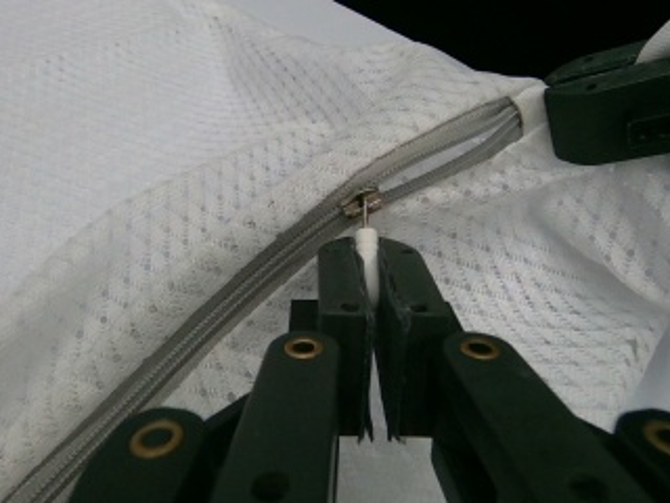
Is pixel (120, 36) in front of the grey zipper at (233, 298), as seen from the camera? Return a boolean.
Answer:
false
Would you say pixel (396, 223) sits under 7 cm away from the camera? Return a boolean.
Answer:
false
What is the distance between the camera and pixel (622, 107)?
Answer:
Roughly 0.123 m.
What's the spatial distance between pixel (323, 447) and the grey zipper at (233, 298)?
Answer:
Estimated: 0.058 m.
